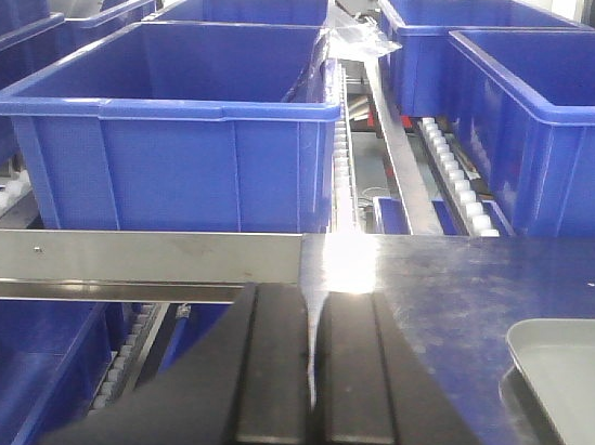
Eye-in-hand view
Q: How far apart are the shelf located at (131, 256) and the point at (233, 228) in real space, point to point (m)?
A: 0.119m
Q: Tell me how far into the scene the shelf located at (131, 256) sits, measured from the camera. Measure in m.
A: 0.614m
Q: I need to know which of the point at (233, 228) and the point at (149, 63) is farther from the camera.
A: the point at (149, 63)
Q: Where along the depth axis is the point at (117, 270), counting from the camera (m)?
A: 0.623m
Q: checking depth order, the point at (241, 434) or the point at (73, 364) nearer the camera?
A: the point at (241, 434)
